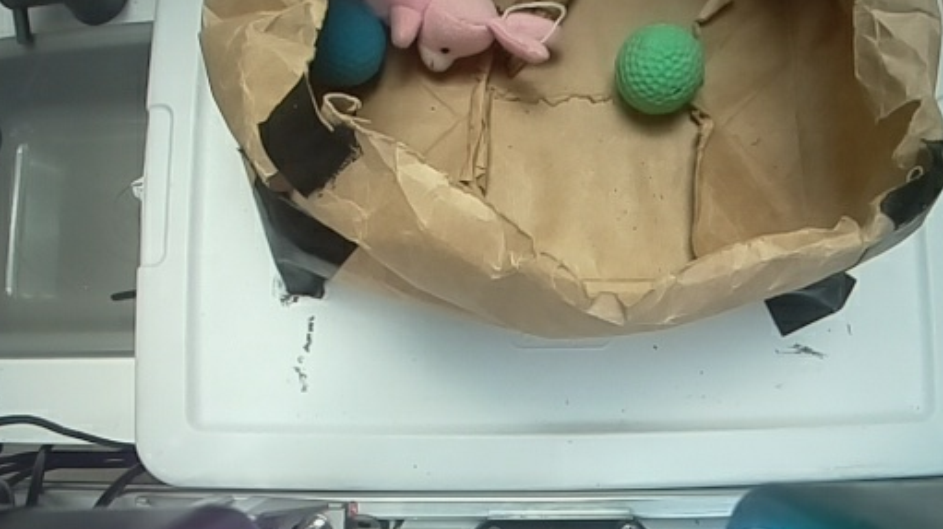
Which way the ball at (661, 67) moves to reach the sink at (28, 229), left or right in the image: left.
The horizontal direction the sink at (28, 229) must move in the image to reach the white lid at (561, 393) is right.
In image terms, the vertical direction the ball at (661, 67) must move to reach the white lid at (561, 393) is down.
